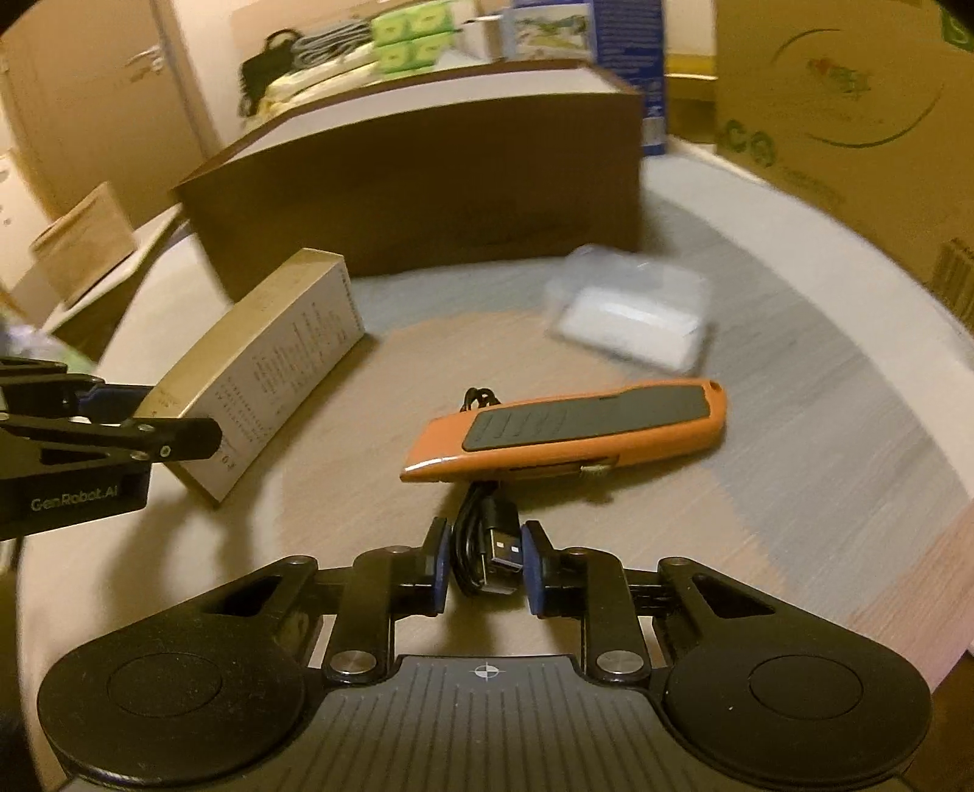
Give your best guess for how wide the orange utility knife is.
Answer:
3.1 centimetres
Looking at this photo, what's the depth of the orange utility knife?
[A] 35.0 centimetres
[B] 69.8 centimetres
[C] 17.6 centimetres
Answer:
[C] 17.6 centimetres
